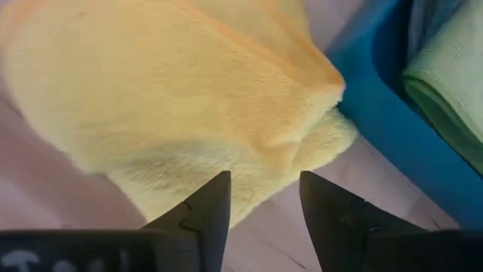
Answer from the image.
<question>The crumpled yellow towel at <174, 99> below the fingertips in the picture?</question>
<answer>No.</answer>
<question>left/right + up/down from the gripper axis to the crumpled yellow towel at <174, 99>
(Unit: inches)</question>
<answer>Shift 2.0 inches to the left and 1.0 inches up.</answer>
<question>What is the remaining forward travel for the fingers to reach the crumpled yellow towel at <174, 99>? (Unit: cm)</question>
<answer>4.5 centimeters forward.</answer>
